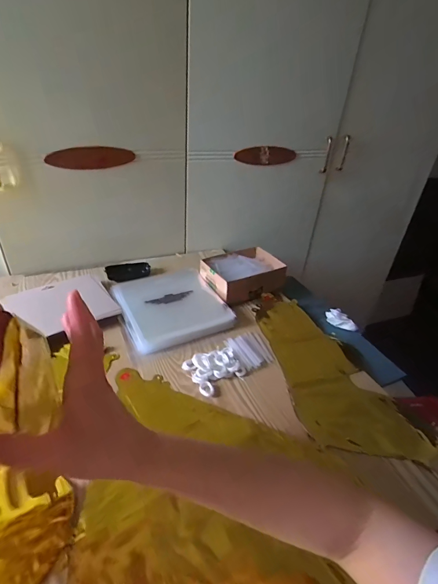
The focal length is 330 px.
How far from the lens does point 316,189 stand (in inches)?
43.51

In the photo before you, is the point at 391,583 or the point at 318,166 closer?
the point at 391,583

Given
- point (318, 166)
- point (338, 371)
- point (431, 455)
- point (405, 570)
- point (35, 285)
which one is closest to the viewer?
point (405, 570)

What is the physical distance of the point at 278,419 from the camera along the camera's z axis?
54.6 cm

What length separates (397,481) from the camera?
47.5cm

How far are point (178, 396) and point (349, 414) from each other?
293 mm

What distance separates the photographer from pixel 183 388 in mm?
578

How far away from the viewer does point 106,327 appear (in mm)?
696

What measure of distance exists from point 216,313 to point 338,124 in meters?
0.697

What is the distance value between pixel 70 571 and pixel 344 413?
17.37 inches

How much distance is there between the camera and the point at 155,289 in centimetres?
78.9

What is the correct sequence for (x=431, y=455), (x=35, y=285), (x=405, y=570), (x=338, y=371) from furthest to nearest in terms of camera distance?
1. (x=35, y=285)
2. (x=338, y=371)
3. (x=431, y=455)
4. (x=405, y=570)

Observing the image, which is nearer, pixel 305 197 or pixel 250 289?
pixel 250 289

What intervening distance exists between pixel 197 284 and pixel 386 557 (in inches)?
24.73

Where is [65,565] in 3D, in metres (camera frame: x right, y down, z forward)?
(-0.170, 0.303, 0.363)

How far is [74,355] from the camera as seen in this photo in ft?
0.788

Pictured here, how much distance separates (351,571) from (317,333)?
1.676 ft

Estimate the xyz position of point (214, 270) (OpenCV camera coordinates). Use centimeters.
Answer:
(-1.2, -5.3, 79.9)

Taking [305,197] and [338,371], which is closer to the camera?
[338,371]

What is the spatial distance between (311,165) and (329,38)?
0.335m

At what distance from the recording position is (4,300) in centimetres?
69.8

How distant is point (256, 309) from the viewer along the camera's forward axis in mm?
790

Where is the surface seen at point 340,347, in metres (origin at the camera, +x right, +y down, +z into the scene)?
(0.267, 0.121, 0.717)
